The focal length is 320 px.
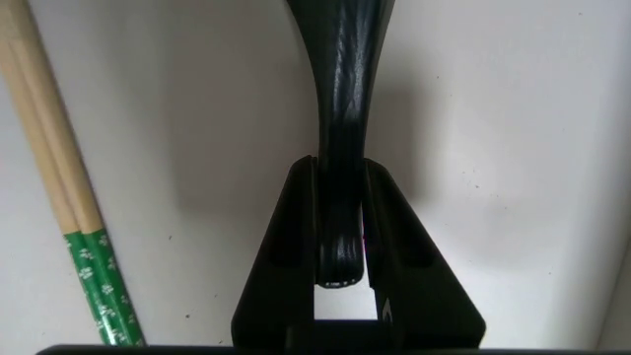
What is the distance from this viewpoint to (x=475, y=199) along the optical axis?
0.480ft

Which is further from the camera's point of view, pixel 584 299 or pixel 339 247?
pixel 584 299

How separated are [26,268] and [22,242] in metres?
0.012

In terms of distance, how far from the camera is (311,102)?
12.9cm

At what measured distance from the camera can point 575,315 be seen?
0.170m

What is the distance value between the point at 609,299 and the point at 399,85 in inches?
6.41

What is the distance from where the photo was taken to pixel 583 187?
14.8cm

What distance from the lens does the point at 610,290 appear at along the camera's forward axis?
0.544 ft

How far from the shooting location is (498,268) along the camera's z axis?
0.159 metres

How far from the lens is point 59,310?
0.145 m

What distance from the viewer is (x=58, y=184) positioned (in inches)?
5.06

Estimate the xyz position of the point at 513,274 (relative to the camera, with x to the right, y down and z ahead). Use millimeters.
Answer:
(100, 49, 161)

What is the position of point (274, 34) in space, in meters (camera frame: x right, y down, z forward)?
(-0.015, -0.054, 0.121)

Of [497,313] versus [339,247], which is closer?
[339,247]

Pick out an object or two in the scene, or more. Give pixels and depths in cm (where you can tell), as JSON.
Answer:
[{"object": "chopsticks", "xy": [62, 197], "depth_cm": 13.0}, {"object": "spoon handle", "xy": [341, 118]}]

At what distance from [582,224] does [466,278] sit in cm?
6.1

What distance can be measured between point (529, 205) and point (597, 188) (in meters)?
0.032
